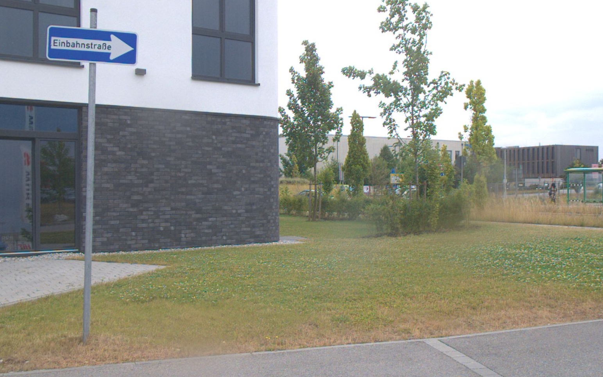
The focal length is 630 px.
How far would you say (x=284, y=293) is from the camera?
26.5ft

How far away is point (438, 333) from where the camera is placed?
20.8ft

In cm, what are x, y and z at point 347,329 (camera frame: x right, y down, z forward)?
(47, 138, 649)

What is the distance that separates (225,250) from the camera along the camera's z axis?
1316cm

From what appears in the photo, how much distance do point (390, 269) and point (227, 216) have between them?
5.51m

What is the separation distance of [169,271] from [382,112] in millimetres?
9895

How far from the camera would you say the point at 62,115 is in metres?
12.6

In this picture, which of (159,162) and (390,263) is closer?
(390,263)

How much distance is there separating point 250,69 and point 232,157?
2.22 meters

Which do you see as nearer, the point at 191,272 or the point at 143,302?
the point at 143,302

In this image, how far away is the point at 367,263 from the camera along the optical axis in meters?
10.8

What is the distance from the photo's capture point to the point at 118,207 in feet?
42.8

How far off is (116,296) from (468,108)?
78.0 ft

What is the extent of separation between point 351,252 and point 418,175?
6.64 meters

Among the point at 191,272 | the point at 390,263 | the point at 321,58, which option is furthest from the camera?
the point at 321,58

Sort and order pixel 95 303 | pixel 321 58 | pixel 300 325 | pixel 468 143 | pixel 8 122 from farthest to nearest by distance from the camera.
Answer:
pixel 468 143 → pixel 321 58 → pixel 8 122 → pixel 95 303 → pixel 300 325

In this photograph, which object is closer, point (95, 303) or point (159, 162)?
point (95, 303)

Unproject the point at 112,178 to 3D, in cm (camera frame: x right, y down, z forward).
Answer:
(-391, -19, 1296)

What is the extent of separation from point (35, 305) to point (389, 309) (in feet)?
13.9

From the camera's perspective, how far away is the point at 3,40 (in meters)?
12.1

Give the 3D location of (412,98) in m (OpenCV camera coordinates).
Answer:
(3.14, -2.43, 17.96)

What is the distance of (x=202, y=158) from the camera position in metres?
14.1

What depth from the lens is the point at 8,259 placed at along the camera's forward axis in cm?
1178
